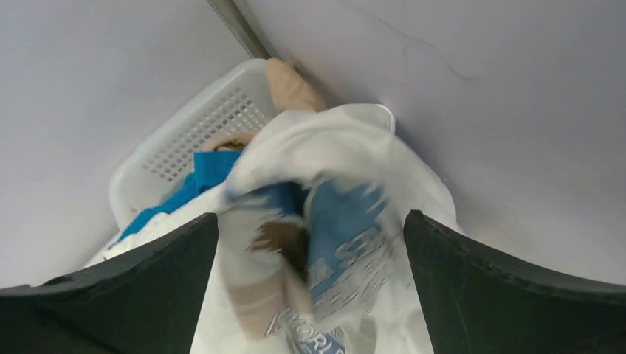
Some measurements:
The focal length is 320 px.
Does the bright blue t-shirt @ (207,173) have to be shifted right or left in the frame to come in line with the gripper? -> right
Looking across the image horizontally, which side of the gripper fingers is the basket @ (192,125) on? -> left
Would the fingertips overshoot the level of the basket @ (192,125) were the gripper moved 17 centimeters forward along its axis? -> no
